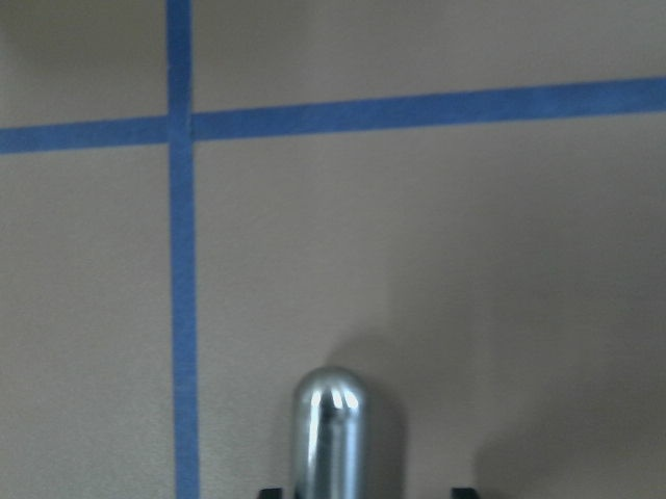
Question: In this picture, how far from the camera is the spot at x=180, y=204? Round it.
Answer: Seen from the camera, the spot at x=180, y=204 lies at a depth of 0.17 m.

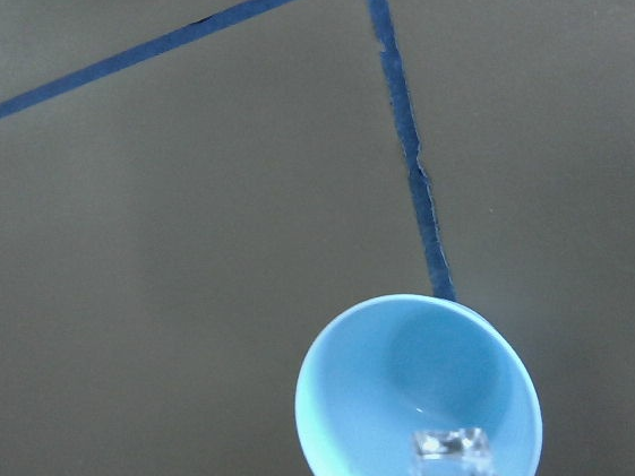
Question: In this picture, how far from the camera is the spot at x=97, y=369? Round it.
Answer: Seen from the camera, the spot at x=97, y=369 lies at a depth of 0.31 m.

